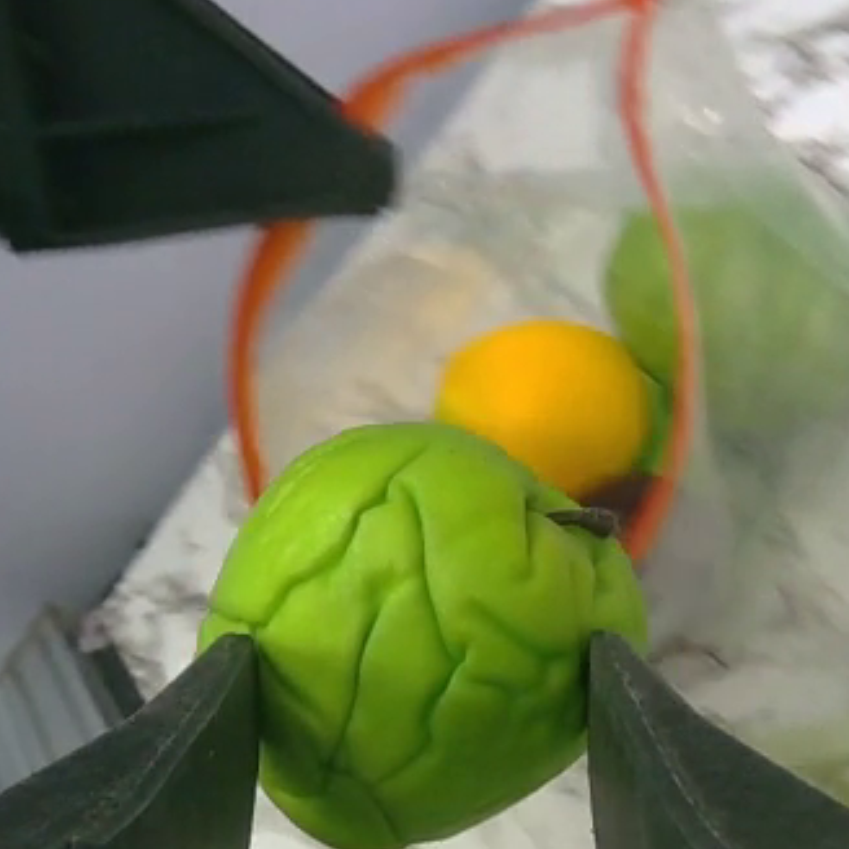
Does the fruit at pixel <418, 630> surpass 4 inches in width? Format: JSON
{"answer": false}

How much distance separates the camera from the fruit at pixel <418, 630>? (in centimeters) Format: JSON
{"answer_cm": 13}

